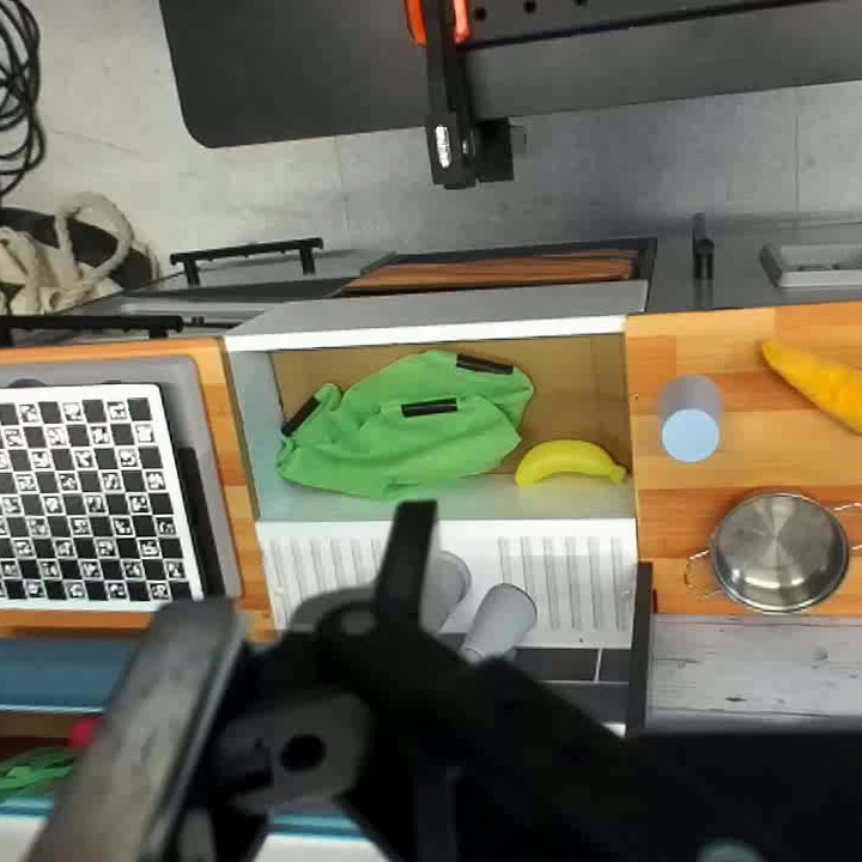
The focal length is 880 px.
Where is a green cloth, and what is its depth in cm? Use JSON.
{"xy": [407, 431], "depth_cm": 78.3}
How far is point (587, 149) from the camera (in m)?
1.160
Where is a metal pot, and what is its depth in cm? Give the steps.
Pixel: (779, 553)
Edges: (771, 614), (789, 493)
Size in the image = sqrt((789 - 771)**2 + (614 - 493)**2) = 122 px
Actual size ~ 9.5 cm
Distance from the camera = focal length * actual size / size in the image = 880 * 9.5 / 122 = 68.5 cm
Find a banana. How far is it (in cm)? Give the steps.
Pixel: (568, 462)
Edges: (518, 464), (615, 460)
Size in the image = sqrt((615 - 518)**2 + (464 - 460)**2) = 97 px
Actual size ~ 8.7 cm
Distance from the camera = focal length * actual size / size in the image = 880 * 8.7 / 97 = 78.9 cm
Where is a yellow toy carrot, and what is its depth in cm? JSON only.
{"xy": [836, 389], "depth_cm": 59.5}
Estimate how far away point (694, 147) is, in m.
1.132
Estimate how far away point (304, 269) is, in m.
1.122
